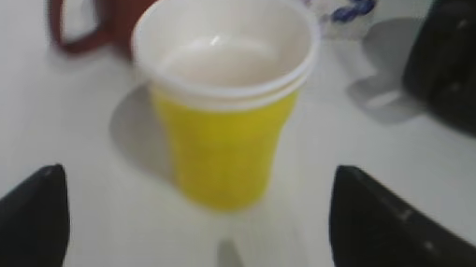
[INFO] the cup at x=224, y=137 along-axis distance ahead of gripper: 5.0 cm
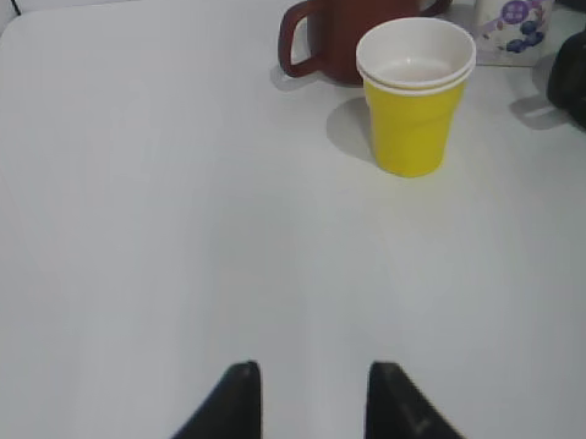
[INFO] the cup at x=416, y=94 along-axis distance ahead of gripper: 25.8 cm
